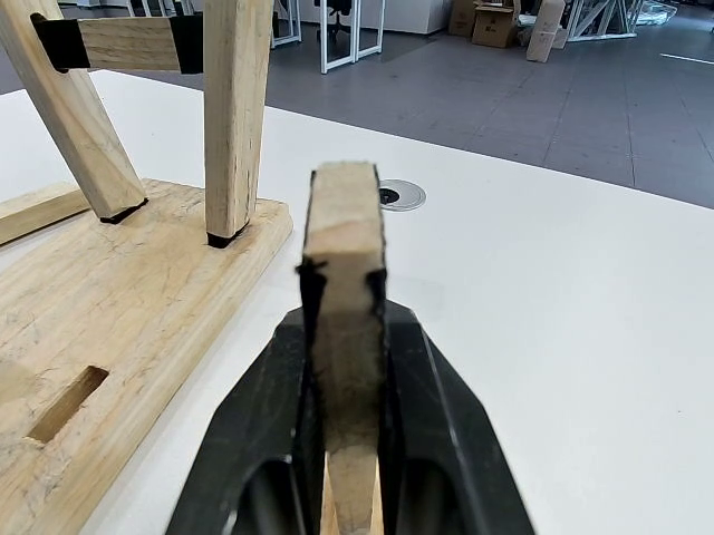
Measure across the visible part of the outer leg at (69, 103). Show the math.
Real size ~ 3.5 cm
Edges: (41, 117), (95, 92)
Size in pixels = sqrt((95 - 41)**2 + (117 - 92)**2) = 60 px
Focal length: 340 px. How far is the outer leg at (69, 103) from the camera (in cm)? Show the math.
Distance = focal length * real size / size in pixels = 340 * 3.5 / 60 = 19.8 cm
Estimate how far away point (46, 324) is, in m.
0.171
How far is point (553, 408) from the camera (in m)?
0.167
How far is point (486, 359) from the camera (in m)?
0.185
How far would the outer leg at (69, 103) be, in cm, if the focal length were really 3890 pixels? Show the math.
Distance = focal length * real size / size in pixels = 3890 * 3.5 / 60 = 226.9 cm
